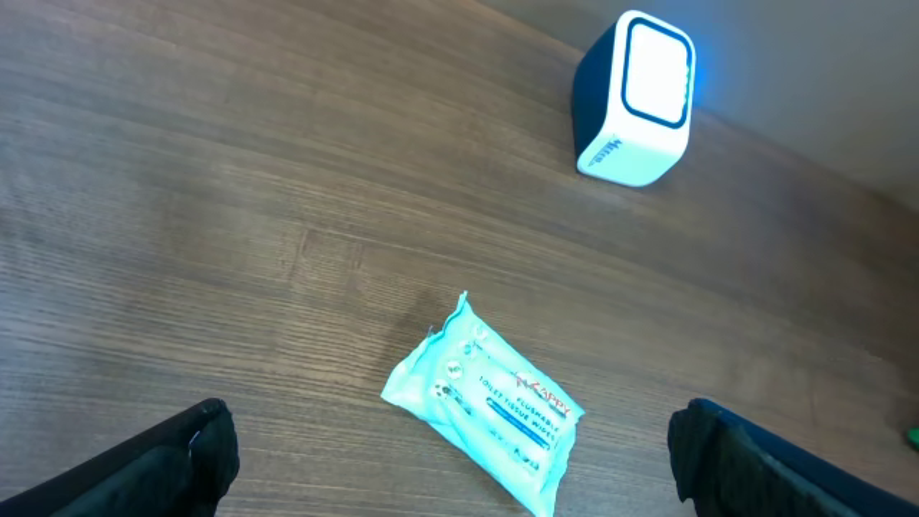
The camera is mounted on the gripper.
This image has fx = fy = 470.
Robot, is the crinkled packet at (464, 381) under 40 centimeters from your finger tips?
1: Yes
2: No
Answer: 1
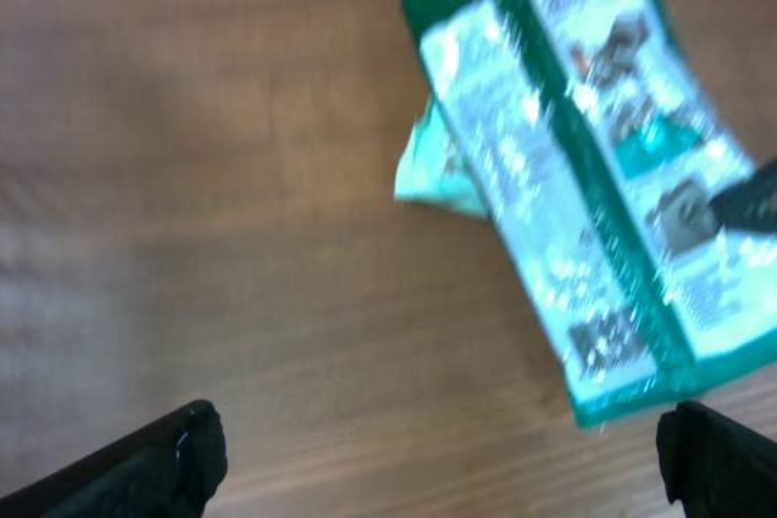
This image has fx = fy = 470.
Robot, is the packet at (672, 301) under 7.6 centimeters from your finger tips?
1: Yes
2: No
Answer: 2
